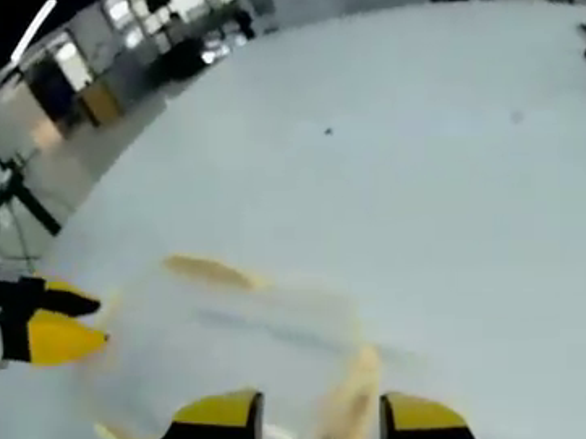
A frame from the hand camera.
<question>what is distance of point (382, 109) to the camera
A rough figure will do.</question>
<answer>38 cm</answer>
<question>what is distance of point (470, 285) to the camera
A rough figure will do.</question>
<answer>20 cm</answer>
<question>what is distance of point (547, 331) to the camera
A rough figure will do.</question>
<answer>15 cm</answer>
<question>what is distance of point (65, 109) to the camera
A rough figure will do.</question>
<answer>437 cm</answer>
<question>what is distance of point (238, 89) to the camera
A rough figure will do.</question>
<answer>63 cm</answer>
